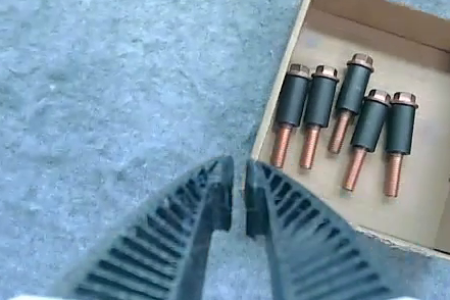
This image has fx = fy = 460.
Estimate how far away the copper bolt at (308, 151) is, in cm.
31.7
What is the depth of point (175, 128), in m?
0.324
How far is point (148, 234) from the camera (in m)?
0.097
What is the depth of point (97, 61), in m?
0.329
